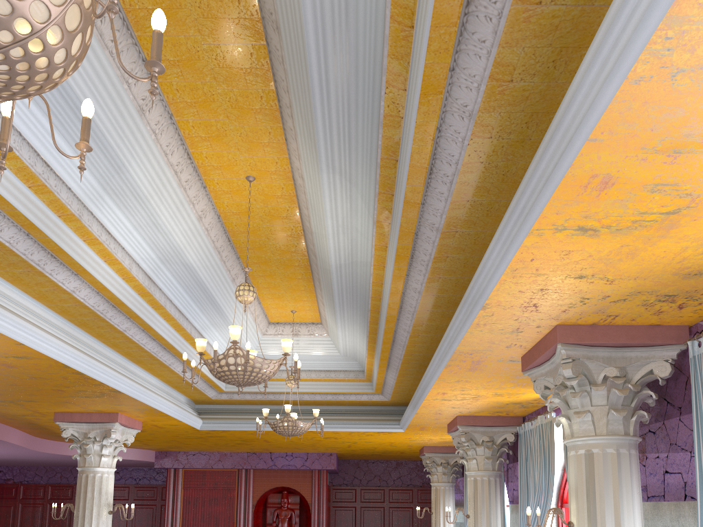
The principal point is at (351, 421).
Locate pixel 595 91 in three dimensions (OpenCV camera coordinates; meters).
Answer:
(0.89, -1.21, 2.16)

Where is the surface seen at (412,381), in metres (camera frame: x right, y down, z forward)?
(0.99, -0.64, 9.54)

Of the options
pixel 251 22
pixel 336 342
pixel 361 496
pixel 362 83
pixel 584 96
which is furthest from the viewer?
pixel 361 496

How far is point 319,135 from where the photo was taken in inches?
169

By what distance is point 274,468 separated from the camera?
634 inches

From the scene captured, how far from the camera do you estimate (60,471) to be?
18463mm

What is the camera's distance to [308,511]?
16683 mm

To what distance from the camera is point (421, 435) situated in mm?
12045

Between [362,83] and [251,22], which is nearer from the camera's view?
[362,83]

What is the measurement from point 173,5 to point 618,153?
9.94ft

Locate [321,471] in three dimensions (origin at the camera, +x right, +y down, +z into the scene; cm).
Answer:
(-83, 140, 1640)

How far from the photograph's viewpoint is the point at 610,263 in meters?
3.54

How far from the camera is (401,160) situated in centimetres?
389

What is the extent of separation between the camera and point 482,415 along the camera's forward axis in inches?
370

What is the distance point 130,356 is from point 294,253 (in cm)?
270

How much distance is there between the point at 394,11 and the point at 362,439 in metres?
10.4

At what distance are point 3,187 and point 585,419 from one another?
4740 millimetres

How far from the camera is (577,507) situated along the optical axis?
4.94 m

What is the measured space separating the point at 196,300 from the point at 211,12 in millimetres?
4186

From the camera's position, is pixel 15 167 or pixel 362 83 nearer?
pixel 362 83

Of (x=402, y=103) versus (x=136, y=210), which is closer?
(x=402, y=103)

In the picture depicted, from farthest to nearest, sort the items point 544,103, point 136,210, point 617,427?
point 136,210 → point 617,427 → point 544,103

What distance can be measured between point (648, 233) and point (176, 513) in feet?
49.3
